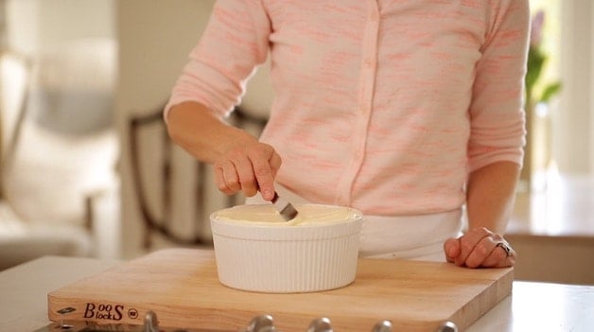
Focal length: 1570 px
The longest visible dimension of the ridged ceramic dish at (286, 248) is 0.6 feet.
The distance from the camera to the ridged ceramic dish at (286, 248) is 6.8 feet.
